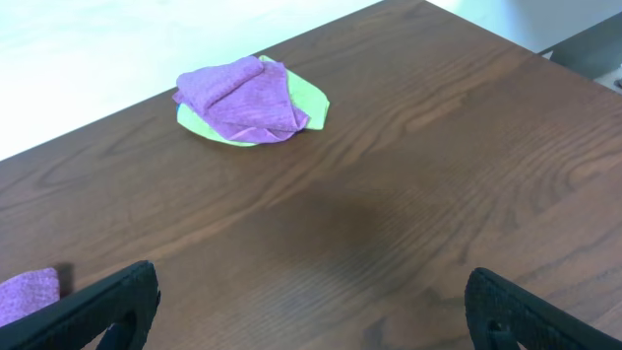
Check: the point at (560, 145) nearer than 0.97 m to camera? True or false?
True
From the camera, how far is the point at (427, 88)?
Its depth is about 0.506 m.
Estimate how far from the lens the point at (42, 269) is.
0.398 m.
Estimate the true distance between the point at (560, 145) and the point at (388, 231).
The distance is about 0.256 m.
Is the point at (466, 35) less than 0.24 m from the camera? True or false?
False
So which is further, the point at (388, 231) or the point at (139, 135)?
The point at (139, 135).
Work out how far the point at (210, 281) is from the camera's viewpoint.
It's 0.359 m away.
How much distance lies between the point at (466, 35) and the point at (210, 281), point to point?
Roughly 0.586 m.
